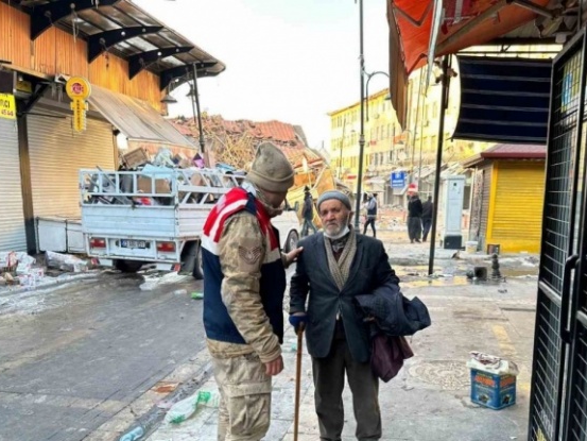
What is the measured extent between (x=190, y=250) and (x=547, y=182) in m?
7.44

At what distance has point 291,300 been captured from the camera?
3074 millimetres

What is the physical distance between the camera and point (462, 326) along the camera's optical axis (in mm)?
5804

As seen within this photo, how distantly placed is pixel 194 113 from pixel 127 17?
4404mm

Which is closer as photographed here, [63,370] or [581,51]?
[581,51]

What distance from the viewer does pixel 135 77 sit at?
597 inches

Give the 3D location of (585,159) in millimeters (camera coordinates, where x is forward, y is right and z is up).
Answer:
(2006, 1312, 272)

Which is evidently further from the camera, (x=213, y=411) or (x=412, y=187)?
(x=412, y=187)

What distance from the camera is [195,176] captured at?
31.8 ft

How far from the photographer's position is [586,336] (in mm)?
1996

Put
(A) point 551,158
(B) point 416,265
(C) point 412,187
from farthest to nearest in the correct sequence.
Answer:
(C) point 412,187 > (B) point 416,265 > (A) point 551,158

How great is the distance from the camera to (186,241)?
9.02 m

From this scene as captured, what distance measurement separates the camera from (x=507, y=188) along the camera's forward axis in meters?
12.2

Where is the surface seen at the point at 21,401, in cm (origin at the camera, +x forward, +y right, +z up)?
(415, -239, -159)

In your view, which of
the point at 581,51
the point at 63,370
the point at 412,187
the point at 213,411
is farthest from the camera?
the point at 412,187

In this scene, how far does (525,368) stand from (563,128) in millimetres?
2780

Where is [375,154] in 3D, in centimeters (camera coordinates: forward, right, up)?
(5679, 1021, 820)

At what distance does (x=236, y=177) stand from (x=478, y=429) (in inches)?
316

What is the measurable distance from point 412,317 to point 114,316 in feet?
17.7

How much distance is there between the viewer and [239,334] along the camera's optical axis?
8.12 feet

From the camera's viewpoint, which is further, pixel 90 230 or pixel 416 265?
pixel 416 265

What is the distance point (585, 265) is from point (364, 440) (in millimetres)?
1736

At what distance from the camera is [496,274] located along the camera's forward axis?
9.08 metres
